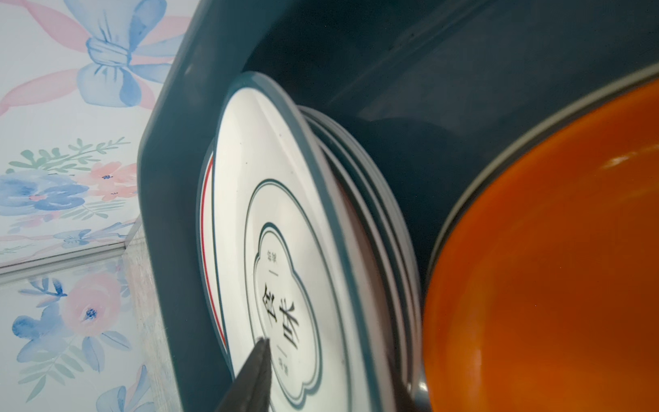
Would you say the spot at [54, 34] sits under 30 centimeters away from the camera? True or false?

true

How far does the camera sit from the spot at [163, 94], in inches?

5.8 inches

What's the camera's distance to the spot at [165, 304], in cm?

20.6 centimeters

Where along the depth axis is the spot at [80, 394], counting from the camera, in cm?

61.8 centimeters

